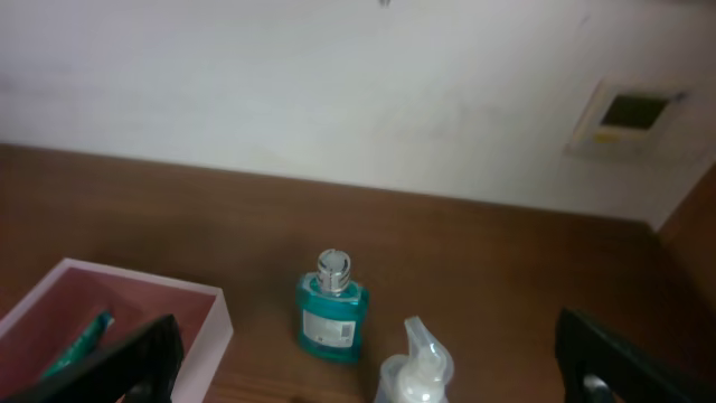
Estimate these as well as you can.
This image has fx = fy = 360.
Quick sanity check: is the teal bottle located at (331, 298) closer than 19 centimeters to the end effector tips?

Nope.

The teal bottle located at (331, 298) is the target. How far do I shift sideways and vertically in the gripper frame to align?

2.4 centimeters to the left, then 16.6 centimeters down.

